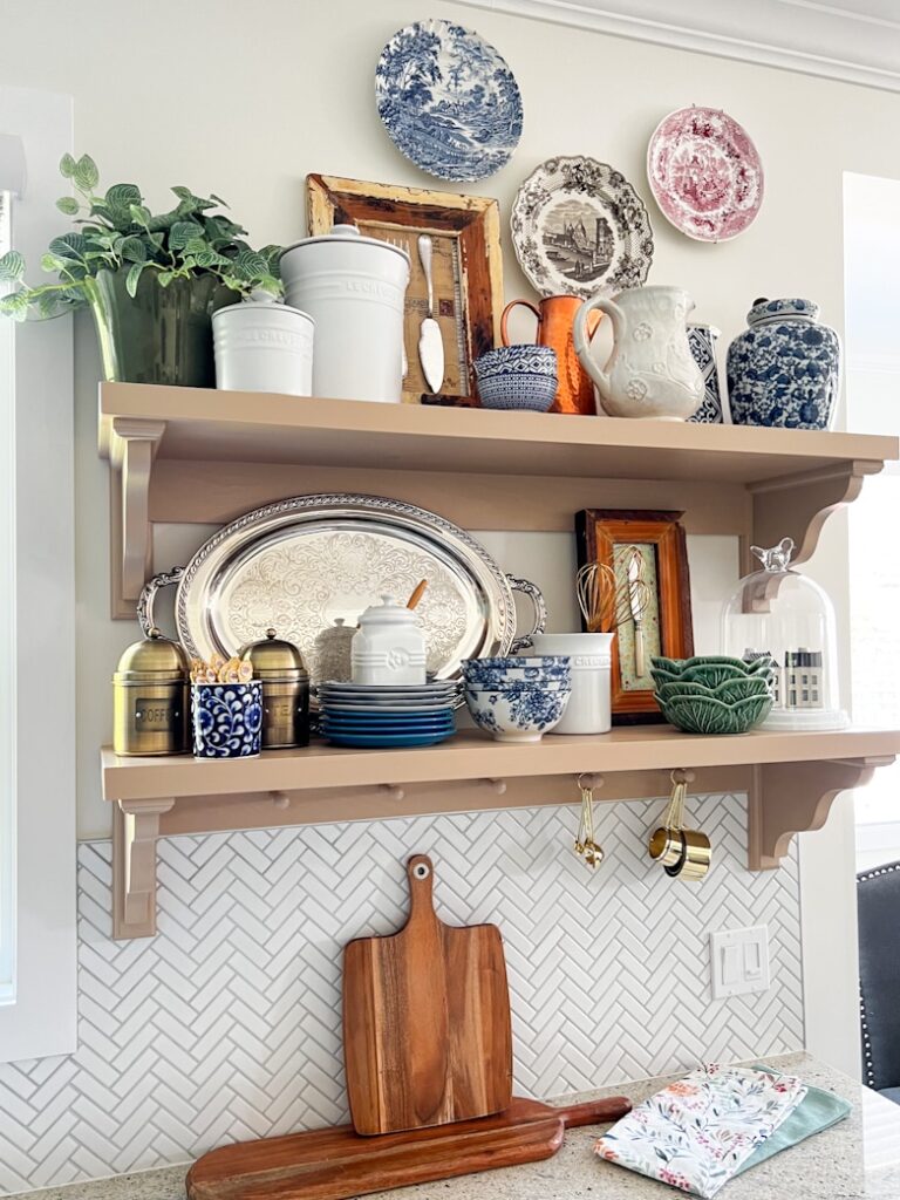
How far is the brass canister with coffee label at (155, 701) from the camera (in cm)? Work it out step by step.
Endpoints: (153, 630), (152, 757)
Real size ~ 13.8 cm
Size in pixels = sqrt((153 - 152)**2 + (757 - 630)**2) = 127 px
Focal length ~ 1060 px
Depth = focal length * real size / size in pixels = 1060 * 13.8 / 127 = 115.2 cm
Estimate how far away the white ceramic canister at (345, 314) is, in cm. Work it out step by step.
Endpoints: (344, 225), (344, 400)
Real size ~ 19.8 cm
Size in pixels = 400 - 225 = 175 px
Depth = focal length * real size / size in pixels = 1060 * 19.8 / 175 = 119.9 cm
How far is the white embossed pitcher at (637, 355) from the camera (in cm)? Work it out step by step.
Endpoints: (641, 286), (641, 418)
Real size ~ 16.4 cm
Size in pixels = 418 - 286 = 132 px
Depth = focal length * real size / size in pixels = 1060 * 16.4 / 132 = 131.7 cm
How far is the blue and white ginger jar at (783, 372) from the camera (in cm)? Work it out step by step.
Endpoints: (783, 298), (783, 429)
Real size ~ 17.0 cm
Size in pixels = 429 - 298 = 131 px
Depth = focal length * real size / size in pixels = 1060 * 17.0 / 131 = 137.6 cm
